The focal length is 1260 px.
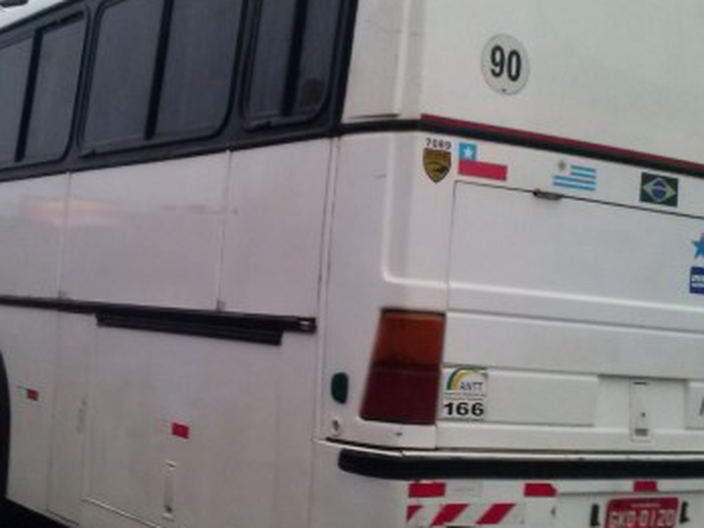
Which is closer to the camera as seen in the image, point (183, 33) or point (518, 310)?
point (518, 310)

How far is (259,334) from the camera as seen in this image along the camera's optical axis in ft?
16.9

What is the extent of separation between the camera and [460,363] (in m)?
4.72

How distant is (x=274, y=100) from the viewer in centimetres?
526

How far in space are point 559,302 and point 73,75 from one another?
352 cm

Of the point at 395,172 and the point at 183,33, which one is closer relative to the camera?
the point at 395,172

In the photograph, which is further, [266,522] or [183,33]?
[183,33]

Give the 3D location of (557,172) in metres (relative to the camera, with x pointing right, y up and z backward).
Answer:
(0.82, 0.36, -5.08)

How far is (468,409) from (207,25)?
90.9 inches

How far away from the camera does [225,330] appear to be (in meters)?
5.36

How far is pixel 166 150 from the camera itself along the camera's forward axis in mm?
6024

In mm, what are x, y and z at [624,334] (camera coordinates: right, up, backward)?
(1119, -291, -5268)

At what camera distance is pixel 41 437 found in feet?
23.1

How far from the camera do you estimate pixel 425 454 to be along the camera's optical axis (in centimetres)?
461

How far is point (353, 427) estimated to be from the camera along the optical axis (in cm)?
465

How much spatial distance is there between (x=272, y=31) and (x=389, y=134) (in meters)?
0.98

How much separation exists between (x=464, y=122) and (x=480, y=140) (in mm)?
104

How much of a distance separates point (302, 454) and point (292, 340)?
1.46ft

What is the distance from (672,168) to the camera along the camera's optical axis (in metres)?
5.50

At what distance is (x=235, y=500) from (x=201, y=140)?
165 cm

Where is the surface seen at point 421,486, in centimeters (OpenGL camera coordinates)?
(25, -80, -457)
